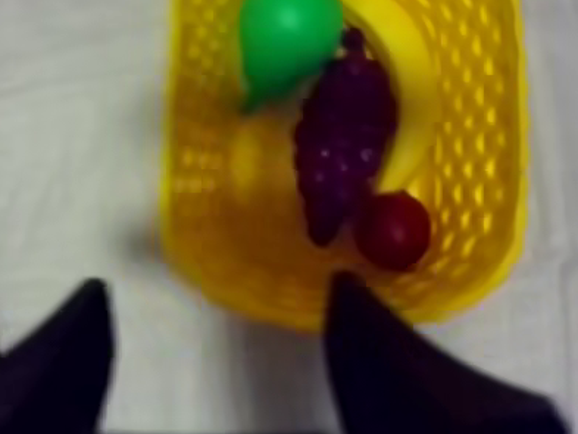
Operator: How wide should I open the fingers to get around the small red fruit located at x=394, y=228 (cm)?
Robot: 4.5cm
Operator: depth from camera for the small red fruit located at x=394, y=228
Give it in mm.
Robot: 321mm
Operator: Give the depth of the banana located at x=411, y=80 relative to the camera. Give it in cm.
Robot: 33.1cm
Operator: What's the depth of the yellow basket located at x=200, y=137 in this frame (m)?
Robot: 0.301m
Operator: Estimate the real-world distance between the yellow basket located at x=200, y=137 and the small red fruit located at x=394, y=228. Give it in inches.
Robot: 4.8in
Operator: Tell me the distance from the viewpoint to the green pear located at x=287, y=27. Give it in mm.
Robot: 302mm
